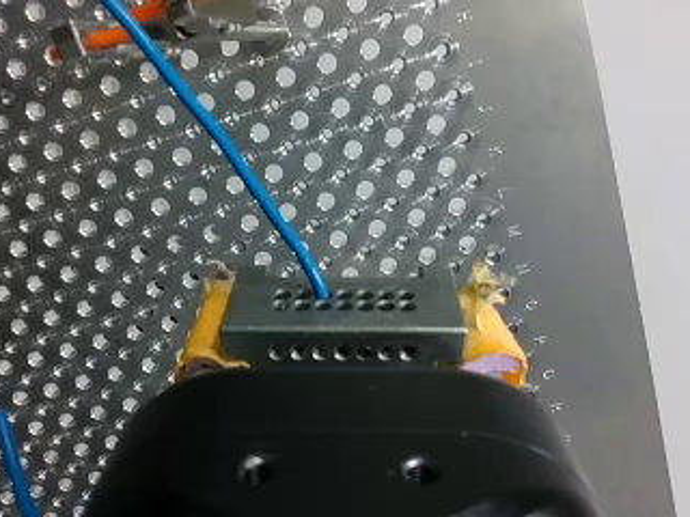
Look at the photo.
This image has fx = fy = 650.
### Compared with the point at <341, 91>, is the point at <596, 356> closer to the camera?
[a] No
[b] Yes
a

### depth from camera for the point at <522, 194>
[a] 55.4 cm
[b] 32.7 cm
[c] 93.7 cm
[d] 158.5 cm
b

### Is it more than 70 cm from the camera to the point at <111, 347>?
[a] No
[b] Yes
a

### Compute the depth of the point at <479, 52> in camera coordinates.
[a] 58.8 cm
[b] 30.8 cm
b

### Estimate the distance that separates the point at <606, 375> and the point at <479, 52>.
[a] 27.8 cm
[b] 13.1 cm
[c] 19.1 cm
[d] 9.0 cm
c

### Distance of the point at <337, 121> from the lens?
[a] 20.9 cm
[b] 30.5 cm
b

